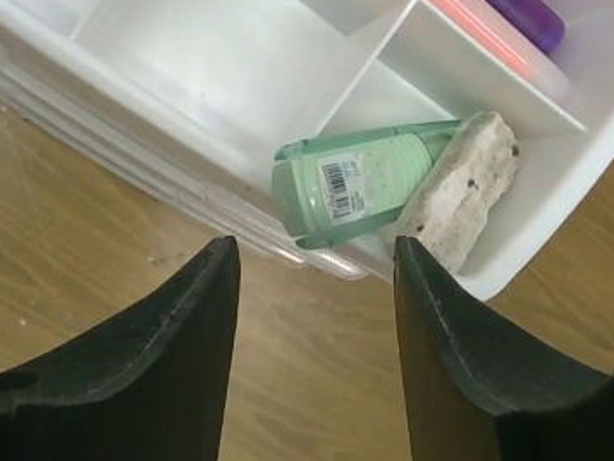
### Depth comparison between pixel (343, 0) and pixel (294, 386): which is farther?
pixel (294, 386)

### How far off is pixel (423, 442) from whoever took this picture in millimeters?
~100 mm

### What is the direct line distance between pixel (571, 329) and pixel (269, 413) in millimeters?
~227 mm

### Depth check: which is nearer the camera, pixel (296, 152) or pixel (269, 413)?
pixel (296, 152)

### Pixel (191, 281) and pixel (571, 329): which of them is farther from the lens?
pixel (571, 329)

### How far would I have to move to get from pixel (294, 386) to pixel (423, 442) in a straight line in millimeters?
~326 mm

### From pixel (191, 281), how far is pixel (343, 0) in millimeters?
~101 mm

